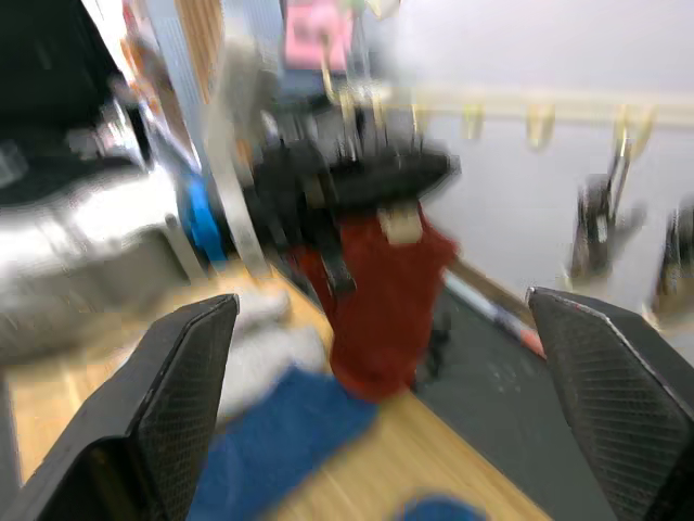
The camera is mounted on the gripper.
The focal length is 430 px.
**how far away is pixel (363, 386) from pixel (568, 329)
I need it in centimetres.**
About 28.1 cm.

**how far away is pixel (54, 299) from pixel (303, 320)
I need it in centimetres.**
About 29.1 cm.

**how far away is pixel (416, 312) from pixel (587, 317)
I need it in centimetres.**
About 25.3 cm.

**pixel (303, 320) vs pixel (587, 317), which is further away**
Pixel (303, 320).

**between pixel (568, 329) and pixel (254, 223) which is further from camera**
Pixel (254, 223).

